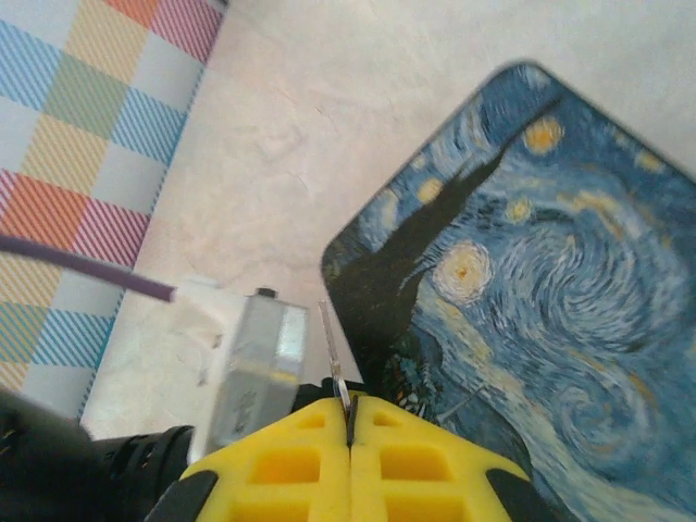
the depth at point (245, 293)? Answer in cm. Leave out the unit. 40.0
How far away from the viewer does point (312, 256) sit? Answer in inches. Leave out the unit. 13.5
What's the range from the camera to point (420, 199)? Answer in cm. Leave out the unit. 18.5
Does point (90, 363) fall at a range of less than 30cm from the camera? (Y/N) N
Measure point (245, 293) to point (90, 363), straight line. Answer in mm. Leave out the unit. 439
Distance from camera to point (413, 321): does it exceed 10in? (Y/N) N
